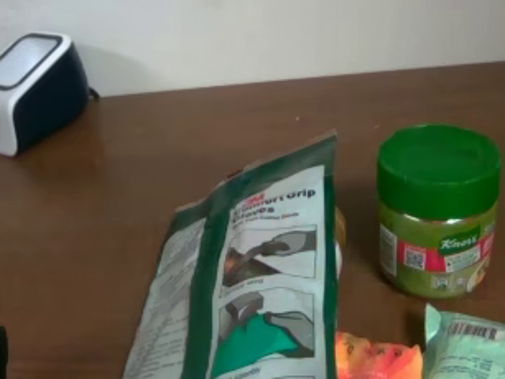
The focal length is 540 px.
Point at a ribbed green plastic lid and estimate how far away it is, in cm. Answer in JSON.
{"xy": [438, 159], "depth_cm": 28.9}
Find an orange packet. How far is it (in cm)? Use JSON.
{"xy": [380, 368], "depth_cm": 24.3}
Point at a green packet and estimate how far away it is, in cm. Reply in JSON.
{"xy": [494, 368], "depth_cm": 22.9}
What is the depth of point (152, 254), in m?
0.38
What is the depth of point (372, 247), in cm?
35.8
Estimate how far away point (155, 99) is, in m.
0.62
